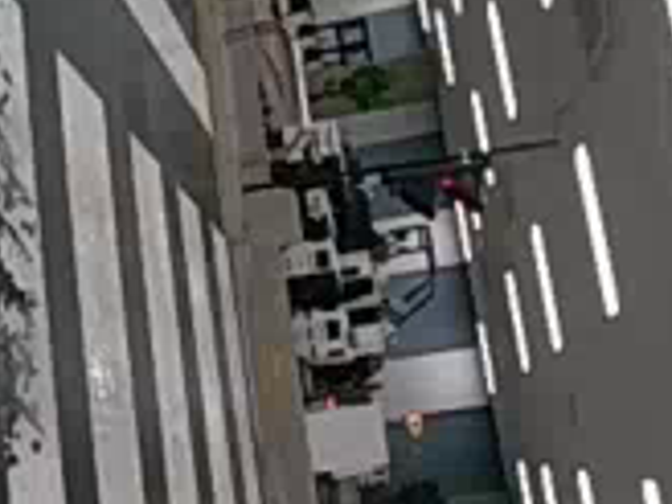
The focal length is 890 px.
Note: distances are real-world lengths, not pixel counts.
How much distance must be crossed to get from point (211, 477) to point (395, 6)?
12.548 meters

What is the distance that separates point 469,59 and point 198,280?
23.935 feet

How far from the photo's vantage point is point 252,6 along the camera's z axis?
299.61 inches

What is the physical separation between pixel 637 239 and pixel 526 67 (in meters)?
2.980

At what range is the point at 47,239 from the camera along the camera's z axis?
3042 mm

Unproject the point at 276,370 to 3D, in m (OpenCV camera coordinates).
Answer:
(-0.521, 1.004, 7.439)

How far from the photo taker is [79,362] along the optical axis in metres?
3.140

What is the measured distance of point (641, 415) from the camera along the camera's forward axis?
6329 mm

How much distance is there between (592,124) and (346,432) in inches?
155.43

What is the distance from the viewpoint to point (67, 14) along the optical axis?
3716 millimetres

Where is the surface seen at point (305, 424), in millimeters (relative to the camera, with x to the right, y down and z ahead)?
(-298, 1543, 7908)

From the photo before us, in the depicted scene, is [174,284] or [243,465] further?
[243,465]

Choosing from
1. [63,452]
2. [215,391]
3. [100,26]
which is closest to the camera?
[63,452]

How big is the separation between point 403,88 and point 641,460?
34.073 ft

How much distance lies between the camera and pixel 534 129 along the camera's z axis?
8478mm

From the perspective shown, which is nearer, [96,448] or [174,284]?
[96,448]

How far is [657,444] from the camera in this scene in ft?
19.828

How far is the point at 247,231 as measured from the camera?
22.770 feet

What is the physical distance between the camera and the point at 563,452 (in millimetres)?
9532

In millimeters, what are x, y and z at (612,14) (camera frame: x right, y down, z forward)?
(1641, -1430, 5736)

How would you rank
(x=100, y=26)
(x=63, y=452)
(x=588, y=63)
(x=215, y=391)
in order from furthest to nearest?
(x=588, y=63) > (x=215, y=391) > (x=100, y=26) > (x=63, y=452)

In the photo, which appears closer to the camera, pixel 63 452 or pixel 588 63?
pixel 63 452

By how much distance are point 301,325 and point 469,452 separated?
709.7 centimetres
